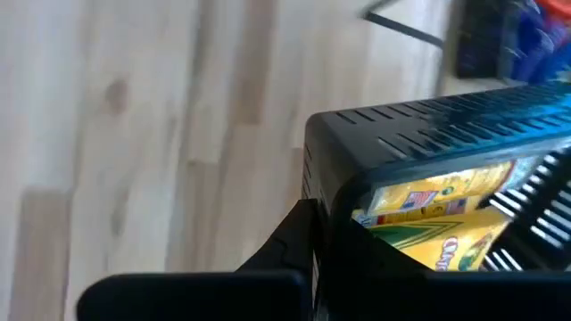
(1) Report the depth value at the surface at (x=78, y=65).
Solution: Around 27.0 cm.
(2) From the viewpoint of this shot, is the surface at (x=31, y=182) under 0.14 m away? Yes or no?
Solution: No.
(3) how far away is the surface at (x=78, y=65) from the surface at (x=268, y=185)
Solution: Around 22.9 cm.
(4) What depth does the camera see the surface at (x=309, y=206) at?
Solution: Around 9.8 cm.
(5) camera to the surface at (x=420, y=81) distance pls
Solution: Around 43.5 cm.
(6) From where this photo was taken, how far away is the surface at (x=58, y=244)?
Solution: Around 28.0 cm.
